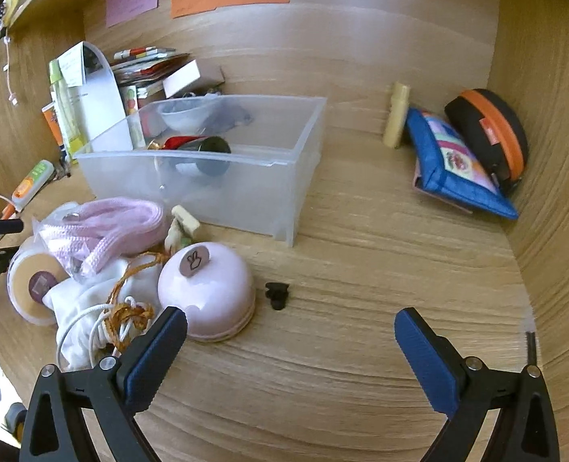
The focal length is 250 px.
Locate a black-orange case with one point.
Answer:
(490, 130)

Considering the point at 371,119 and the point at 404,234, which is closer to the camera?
the point at 404,234

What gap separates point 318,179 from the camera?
0.27 m

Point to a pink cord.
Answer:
(107,226)

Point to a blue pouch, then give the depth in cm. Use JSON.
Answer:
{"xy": [450, 165], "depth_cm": 20.0}

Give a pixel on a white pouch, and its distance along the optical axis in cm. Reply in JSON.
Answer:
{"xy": [91, 315], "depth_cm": 10.1}

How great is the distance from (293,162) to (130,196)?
18.1 centimetres

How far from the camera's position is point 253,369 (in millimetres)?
133

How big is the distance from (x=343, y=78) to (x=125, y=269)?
37.2 cm

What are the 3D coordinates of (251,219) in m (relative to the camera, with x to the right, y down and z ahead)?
(-0.027, -0.009, 0.199)

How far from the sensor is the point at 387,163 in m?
0.31

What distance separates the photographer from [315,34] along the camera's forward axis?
11.15 inches

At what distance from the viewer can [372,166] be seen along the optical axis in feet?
0.97

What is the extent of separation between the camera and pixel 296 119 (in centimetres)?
28.2

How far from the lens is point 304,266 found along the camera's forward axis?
189 mm

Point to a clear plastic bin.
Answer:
(253, 199)

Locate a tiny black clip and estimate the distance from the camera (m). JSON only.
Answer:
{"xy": [276, 294], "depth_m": 0.166}

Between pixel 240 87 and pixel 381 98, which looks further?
pixel 240 87

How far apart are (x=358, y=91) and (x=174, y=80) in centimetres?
28.6

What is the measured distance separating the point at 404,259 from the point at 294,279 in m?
0.10

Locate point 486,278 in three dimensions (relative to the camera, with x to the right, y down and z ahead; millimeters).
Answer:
(189, 42, 173)

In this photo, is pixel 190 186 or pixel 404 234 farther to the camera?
pixel 404 234

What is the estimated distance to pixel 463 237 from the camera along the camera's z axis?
0.691 ft
